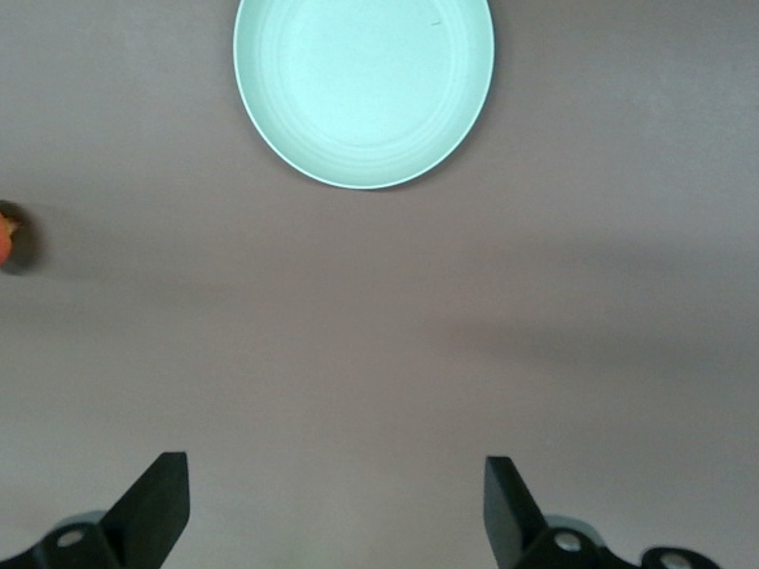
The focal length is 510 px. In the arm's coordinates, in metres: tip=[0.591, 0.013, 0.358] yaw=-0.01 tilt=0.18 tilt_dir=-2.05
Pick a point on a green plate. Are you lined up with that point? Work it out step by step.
Green plate: at (362, 72)
Going straight down, the gripper lands at: (387, 247)
Error right in the picture ~ -0.023 m
Error up in the picture ~ 0.164 m
Picture right, in the arm's axes = (cos(yaw), sin(yaw)) = (cos(-0.01), sin(-0.01)) = (1.000, -0.010)
Picture up, in the arm's axes = (-sin(yaw), cos(yaw)) = (0.010, 1.000)
Move = error right * picture right + error up * picture up = -0.023 * (1.000, -0.010) + 0.164 * (0.010, 1.000) = (-0.021, 0.164) m
Target = tip + move = (0.591, 0.013) + (-0.021, 0.164) = (0.570, 0.177) m
Distance to move = sqrt((-0.021)**2 + 0.164**2) = 0.165 m
Lined up (within 0.02 m)? 0.165 >= 0.02, so no
